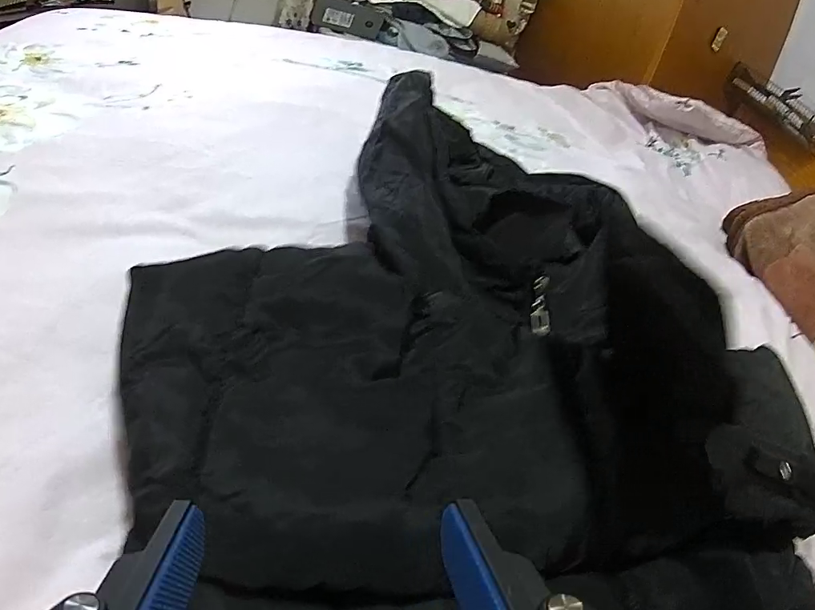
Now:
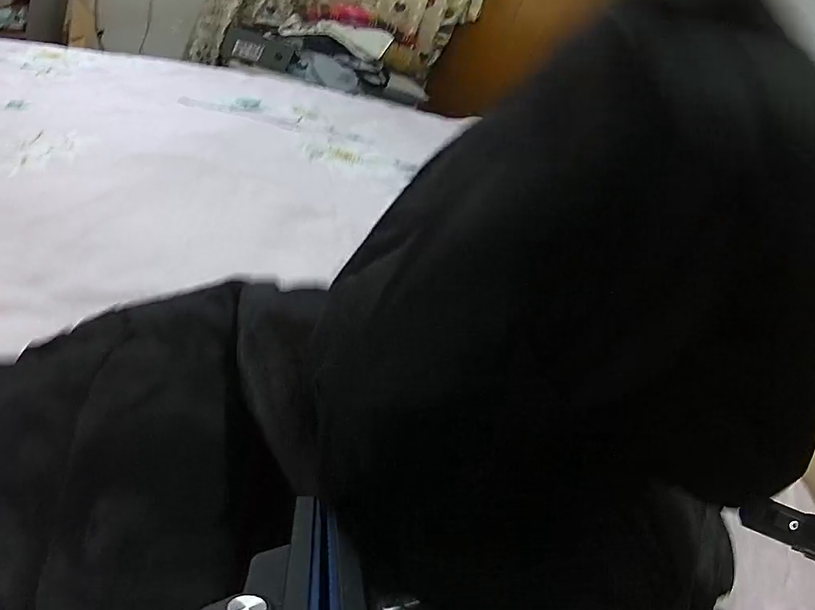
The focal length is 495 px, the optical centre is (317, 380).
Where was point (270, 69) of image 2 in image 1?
[361, 36]
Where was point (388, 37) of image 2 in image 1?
[475, 5]
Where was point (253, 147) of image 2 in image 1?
[363, 102]
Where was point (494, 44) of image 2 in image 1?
[579, 12]
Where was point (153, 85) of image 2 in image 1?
[257, 46]
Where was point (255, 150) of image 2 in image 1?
[365, 104]
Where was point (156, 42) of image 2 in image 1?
[245, 11]
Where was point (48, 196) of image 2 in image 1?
[177, 137]
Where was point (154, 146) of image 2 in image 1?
[270, 98]
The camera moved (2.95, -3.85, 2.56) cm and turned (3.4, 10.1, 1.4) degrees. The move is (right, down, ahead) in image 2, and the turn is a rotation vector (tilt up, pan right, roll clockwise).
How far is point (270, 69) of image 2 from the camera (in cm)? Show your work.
Same point in image 1: (361, 36)
Lens distortion: too large to triangulate
Depth ≈ 136.3 cm
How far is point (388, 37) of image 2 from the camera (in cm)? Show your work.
Same point in image 1: (475, 5)
Lens distortion: too large to triangulate
Depth ≈ 134.8 cm
